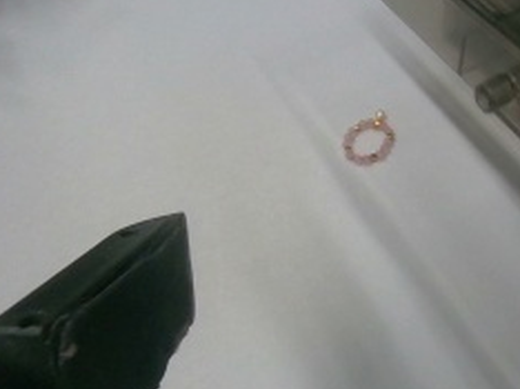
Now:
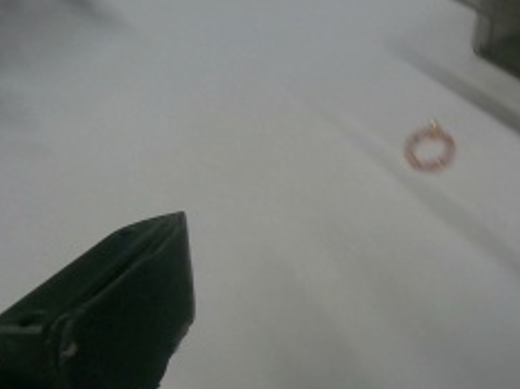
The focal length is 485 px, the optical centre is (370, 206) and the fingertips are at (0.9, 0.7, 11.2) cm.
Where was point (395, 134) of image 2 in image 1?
[338, 122]
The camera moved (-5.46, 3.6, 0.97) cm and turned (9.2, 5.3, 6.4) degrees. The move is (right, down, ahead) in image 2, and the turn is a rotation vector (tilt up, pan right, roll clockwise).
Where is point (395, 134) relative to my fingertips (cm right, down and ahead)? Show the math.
In image 1: (338, 122)
Lens distortion: small
Corrected for the turn = (338, 122) rotated by (-9.2, -5.3, -6.4) degrees = (288, 207)
Parallax in x = 288 - 395 = -107 px
Pixels from centre = 288 - 370 = -82 px
Depth = (focal length * move right - pixels from centre * move ahead) / parallax = (485 * (-5.46) - (-82) * 0.97) / (-107) = (-2648.1 - (-79.54)) / (-107) = -2568.56 / (-107) = 24.0 cm
Right of the camera = (x - centre x) * depth / focal length = (395 - 370) * 24.0 / 485 = 1.2 cm
Down from the camera = (y - centre y) * depth / focal length = (134 - 206) * 24.0 / 485 = -3.6 cm
Offset = (right, down, depth) - fingertips = (1.2, -3.6, 24.0) - (0.9, 0.7, 11.2) = (0.3, -4.3, 12.8) cm
Would the fingertips close on that exact spot? no
